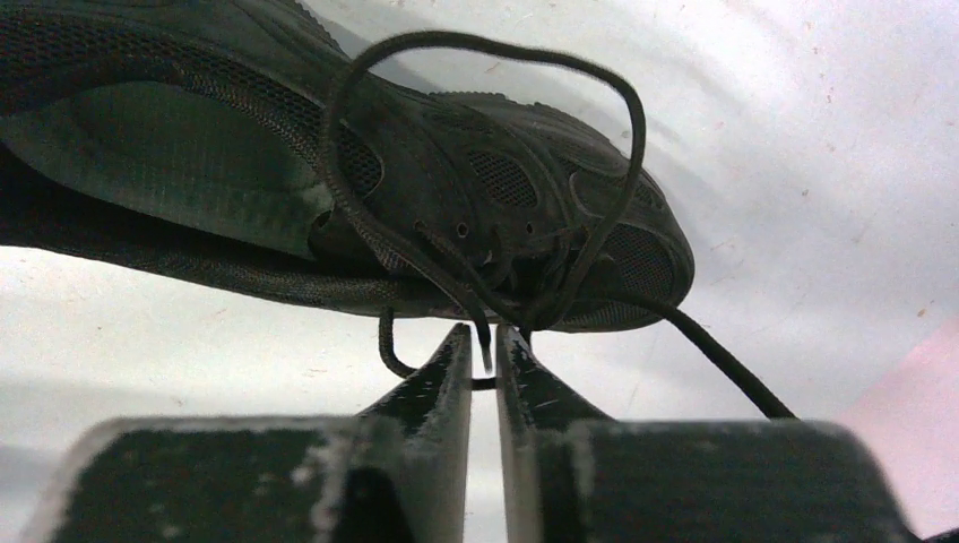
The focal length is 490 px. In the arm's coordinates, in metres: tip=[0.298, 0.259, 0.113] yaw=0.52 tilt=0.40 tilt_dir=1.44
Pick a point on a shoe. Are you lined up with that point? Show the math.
Shoe: pixel (477, 175)
Spot straight below the gripper: (428, 194)
Offset right in the image ≈ 0.006 m
Offset up in the image ≈ 0.040 m
Image right, in the arm's axes = (cos(yaw), sin(yaw)) = (cos(0.52), sin(0.52)) = (0.868, 0.497)
Image up, in the arm's axes = (-sin(yaw), cos(yaw)) = (-0.497, 0.868)
Move = offset right × image right + offset up × image up = 0.006 × (0.868, 0.497) + 0.040 × (-0.497, 0.868) = (-0.015, 0.038) m
New position = tip + move = (0.298, 0.259) + (-0.015, 0.038) = (0.283, 0.297) m
Length of the move = √((-0.015)² + 0.038²) = 0.041 m
Lined up (within 0.02 m)? 0.041 ≥ 0.02, so no
